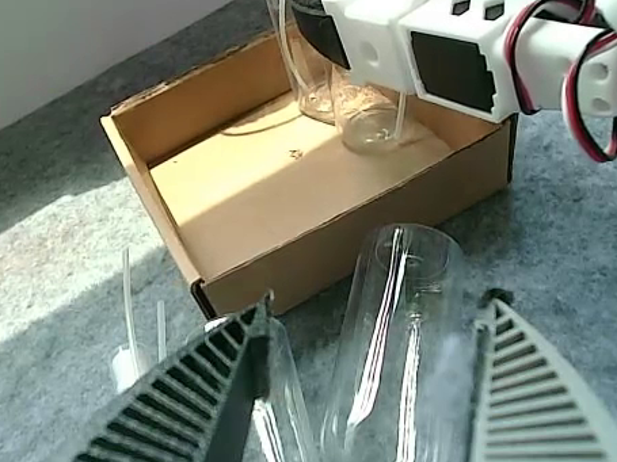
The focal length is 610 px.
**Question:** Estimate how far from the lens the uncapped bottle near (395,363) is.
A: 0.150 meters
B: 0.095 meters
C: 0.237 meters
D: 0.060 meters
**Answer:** C

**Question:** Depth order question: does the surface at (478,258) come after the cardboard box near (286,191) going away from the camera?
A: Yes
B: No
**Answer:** B

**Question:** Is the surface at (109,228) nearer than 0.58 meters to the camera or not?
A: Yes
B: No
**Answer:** A

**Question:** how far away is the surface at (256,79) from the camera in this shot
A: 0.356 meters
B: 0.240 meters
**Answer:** A

